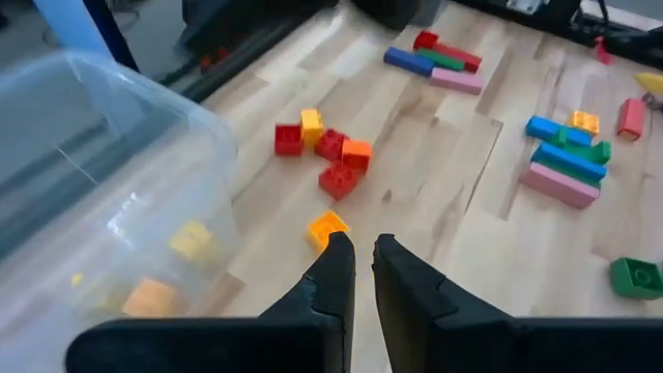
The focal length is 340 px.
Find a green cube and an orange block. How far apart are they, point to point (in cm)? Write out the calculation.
Green cube: at (636, 281), depth: about 31.8 cm
Orange block: at (355, 156), depth: about 37.5 cm
Gap in the image plane: about 29.3 cm
Depth gap = 37.5 - 31.8 = 5.7 cm
Total distance = sqrt(gap in the image plane^2 + depth gap^2) = sqrt(29.3^2 + 5.7^2) = 29.8 cm
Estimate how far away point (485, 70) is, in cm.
52.5
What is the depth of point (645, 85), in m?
0.521
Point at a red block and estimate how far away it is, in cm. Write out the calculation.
Location: (288, 144)
Edges: (275, 140), (301, 140)
Size in pixels = 301 - 275 = 26 px
True size: about 3.2 cm
Distance from the camera = focal length * true size / size in pixels = 340 * 3.2 / 26 = 41.8 cm
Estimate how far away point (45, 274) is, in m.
0.311
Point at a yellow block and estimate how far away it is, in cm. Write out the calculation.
Location: (312, 118)
Edges: (310, 109), (314, 146)
Size in pixels = sqrt((314 - 310)^2 + (146 - 109)^2) = 37 px
True size: about 4.5 cm
Distance from the camera = focal length * true size / size in pixels = 340 * 4.5 / 37 = 41.4 cm
